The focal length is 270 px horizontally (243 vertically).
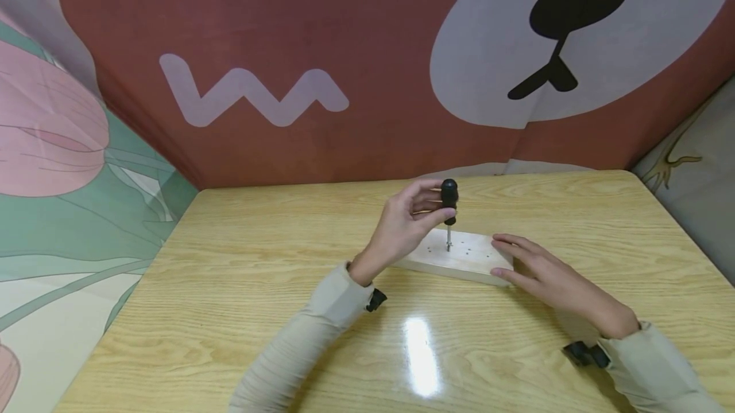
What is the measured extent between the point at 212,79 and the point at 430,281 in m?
0.50

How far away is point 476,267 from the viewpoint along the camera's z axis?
0.42 metres

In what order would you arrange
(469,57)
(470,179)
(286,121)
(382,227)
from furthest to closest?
(470,179) > (286,121) > (469,57) > (382,227)

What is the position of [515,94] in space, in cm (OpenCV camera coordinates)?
(22.8, -18.9, 41.1)

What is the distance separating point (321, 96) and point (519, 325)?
0.48 metres

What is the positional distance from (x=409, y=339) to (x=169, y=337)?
1.326ft

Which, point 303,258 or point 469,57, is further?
point 303,258

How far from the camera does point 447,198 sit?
33.2 cm

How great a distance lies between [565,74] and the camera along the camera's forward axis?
393mm

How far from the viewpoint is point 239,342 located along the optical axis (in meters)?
0.43

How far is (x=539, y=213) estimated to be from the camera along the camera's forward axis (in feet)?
1.70

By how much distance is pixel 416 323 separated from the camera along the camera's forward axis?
0.42 metres

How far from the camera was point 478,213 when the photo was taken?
0.54m

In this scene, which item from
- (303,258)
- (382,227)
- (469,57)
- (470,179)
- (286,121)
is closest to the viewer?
(382,227)

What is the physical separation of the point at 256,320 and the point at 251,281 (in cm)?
8.1

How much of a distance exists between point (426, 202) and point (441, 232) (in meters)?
0.13

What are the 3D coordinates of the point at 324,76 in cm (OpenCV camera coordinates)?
(-5.9, -21.2, 39.7)

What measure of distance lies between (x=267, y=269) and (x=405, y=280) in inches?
10.32

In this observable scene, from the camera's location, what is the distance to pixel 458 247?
1.492 feet

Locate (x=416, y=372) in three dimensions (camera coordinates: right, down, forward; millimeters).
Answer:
(71, 255, 374)

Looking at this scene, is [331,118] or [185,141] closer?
[331,118]

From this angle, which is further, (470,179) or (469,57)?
(470,179)

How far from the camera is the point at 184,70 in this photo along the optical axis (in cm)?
40.6
